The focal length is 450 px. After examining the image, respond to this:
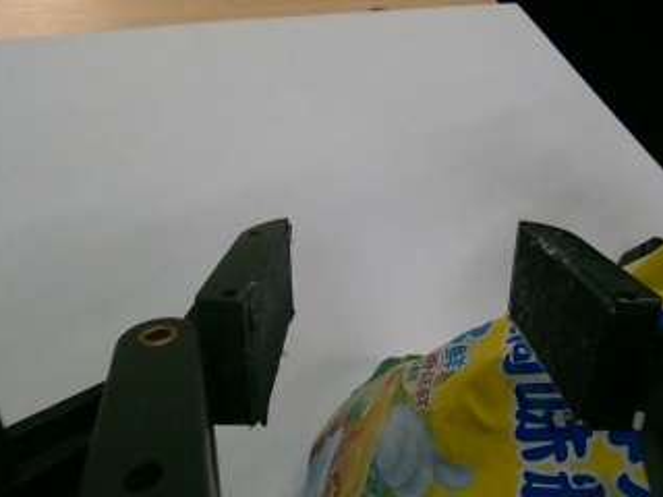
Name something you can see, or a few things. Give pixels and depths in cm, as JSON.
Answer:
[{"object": "yellow pouch", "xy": [477, 415], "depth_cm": 13.0}]

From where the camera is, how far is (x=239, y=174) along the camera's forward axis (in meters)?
0.265

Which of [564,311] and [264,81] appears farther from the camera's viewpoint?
[264,81]

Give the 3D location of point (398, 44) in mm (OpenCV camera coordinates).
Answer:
(62, -185, 404)

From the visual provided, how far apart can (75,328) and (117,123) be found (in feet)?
0.379

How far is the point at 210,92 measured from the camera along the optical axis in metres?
0.286

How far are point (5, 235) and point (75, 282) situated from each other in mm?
35

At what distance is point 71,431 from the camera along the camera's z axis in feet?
0.223

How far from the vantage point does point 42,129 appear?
0.230 meters

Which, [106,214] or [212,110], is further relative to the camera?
[212,110]

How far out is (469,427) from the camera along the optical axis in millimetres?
130

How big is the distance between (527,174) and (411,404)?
30.7 centimetres

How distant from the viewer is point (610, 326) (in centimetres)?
6.7

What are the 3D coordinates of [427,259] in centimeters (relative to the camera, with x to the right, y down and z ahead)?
(6.4, 0.8, 29.4)

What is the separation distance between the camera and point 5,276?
0.631 feet

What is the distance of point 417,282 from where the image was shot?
281 mm

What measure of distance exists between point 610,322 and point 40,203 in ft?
0.755

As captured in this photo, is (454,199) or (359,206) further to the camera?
(454,199)
